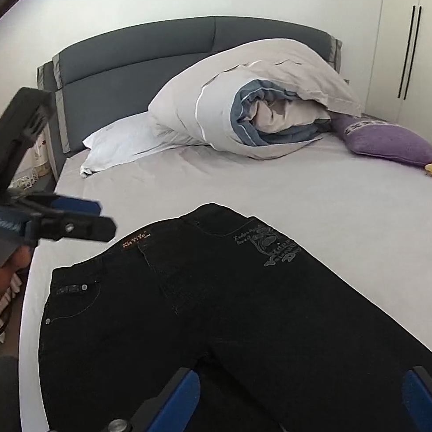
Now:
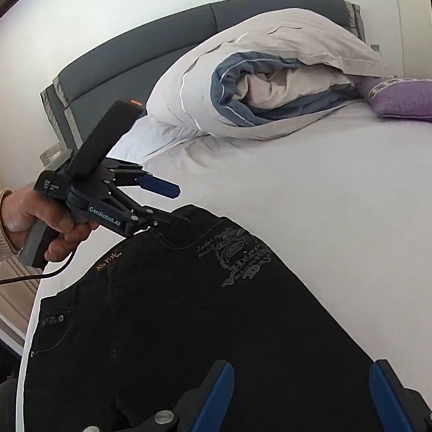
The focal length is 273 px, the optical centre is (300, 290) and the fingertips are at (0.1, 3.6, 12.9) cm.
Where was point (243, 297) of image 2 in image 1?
[284, 275]
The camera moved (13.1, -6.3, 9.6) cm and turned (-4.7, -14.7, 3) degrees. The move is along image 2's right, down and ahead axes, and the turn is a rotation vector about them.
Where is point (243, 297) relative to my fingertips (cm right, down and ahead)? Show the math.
In image 1: (284, 275)
Lens distortion: small
Without the rotation = (284, 275) rotated by (4.7, 14.7, -3) degrees = (354, 251)
Parallax in x = 354 - 243 = 111 px
Pixels from centre = 354 - 300 = 54 px
Depth = (focal length * move right - pixels from centre * move ahead) / parallax = (273 * 13.1 - 54 * 9.6) / 111 = (3576.3 - 518.4) / 111 = 3057.9 / 111 = 27.5 cm
Right of the camera = (x - centre x) * depth / focal length = (243 - 300) * 27.5 / 273 = -5.7 cm
Down from the camera = (y - centre y) * depth / focal length = (297 - 290) * 27.5 / 273 = 0.7 cm
From the fingertips = (right, down, depth) - fingertips = (-5.7, 0.7, 27.5) - (0.1, 3.6, 12.9) = (-5.8, -2.9, 14.6) cm
Between the fingers? no
